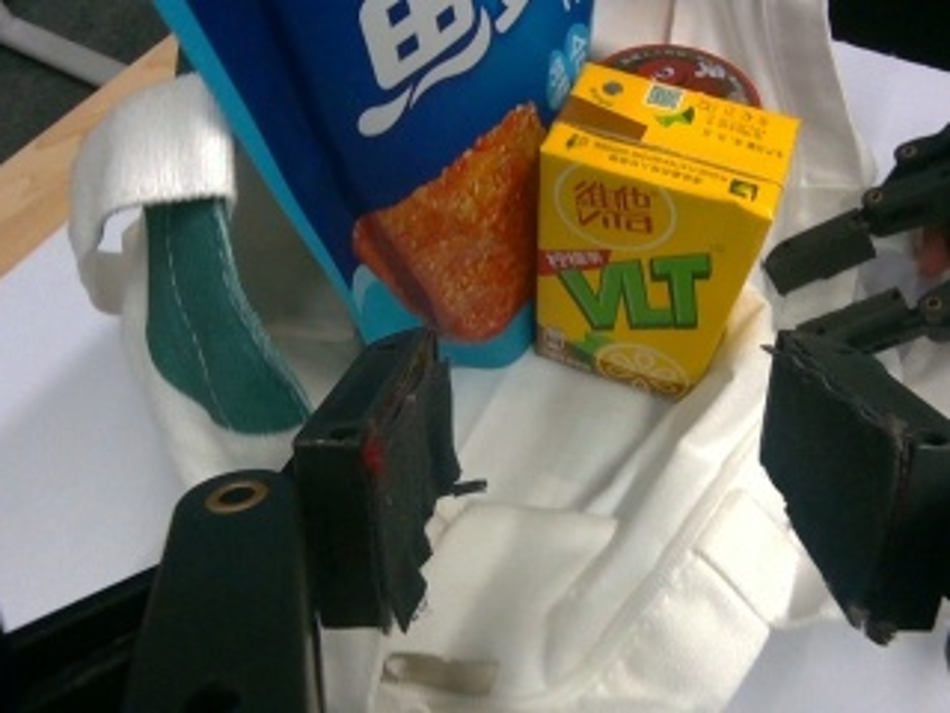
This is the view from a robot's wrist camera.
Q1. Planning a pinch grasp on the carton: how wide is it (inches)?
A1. 2.4

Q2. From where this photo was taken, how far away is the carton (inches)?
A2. 7.1

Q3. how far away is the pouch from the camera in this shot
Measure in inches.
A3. 6.2

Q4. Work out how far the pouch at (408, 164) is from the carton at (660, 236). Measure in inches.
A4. 2.8

